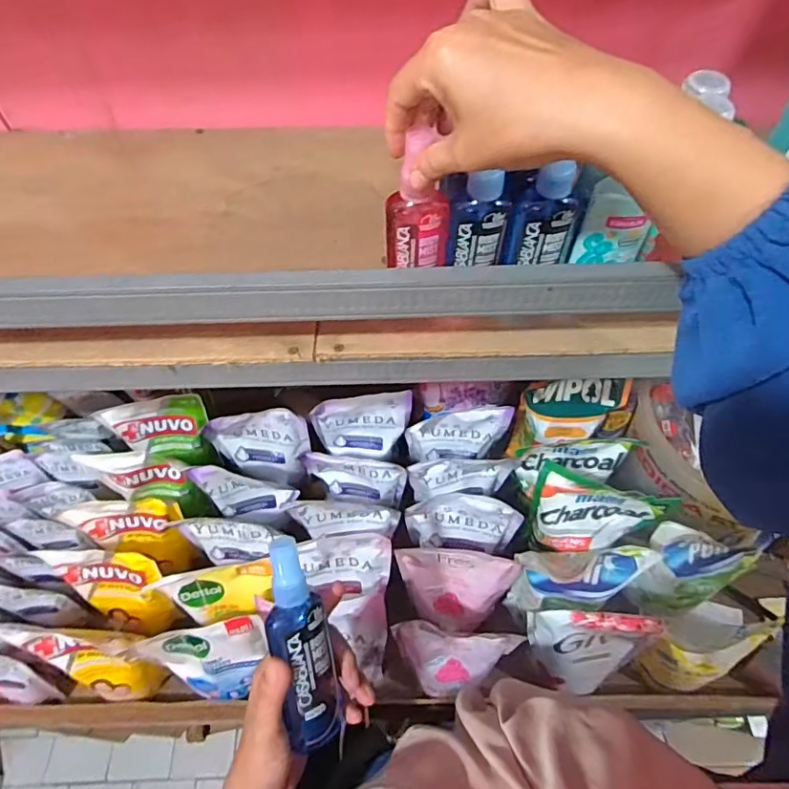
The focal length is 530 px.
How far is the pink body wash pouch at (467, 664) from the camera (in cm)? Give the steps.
Opposite edges: (391, 626), (518, 646)
True size ≈ 13.9 cm
Size in pixels = sqrt((518 - 391)^2 + (646 - 626)^2) = 129 px
Depth = focal length * true size / size in pixels = 530 * 13.9 / 129 = 57.1 cm
